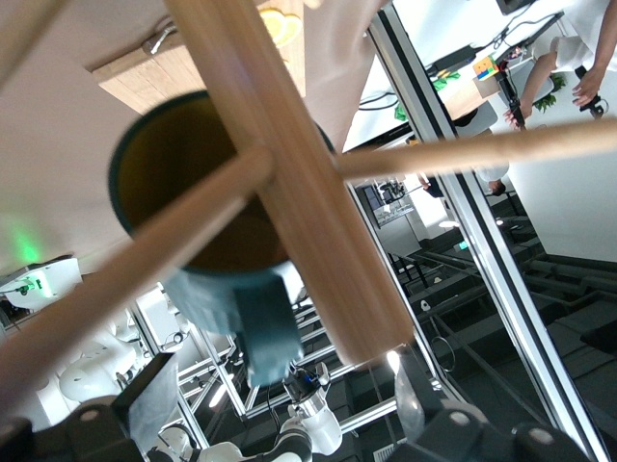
**Question:** Does pixel (122, 150) fall at a range of less than 9cm from the camera? True or false?
**Answer:** False.

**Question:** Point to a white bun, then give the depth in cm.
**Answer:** No white bun in this image.

